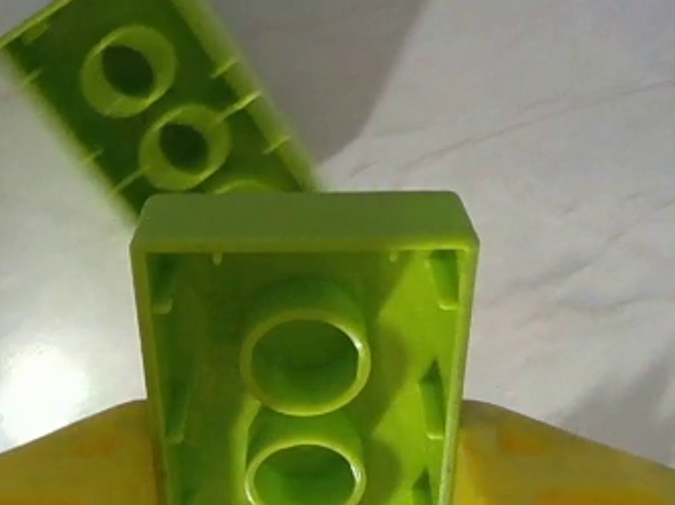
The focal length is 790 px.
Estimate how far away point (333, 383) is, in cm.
8.0
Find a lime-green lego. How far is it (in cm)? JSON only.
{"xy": [303, 316], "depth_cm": 7.5}
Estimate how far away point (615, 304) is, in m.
0.18
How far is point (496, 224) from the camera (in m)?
0.17
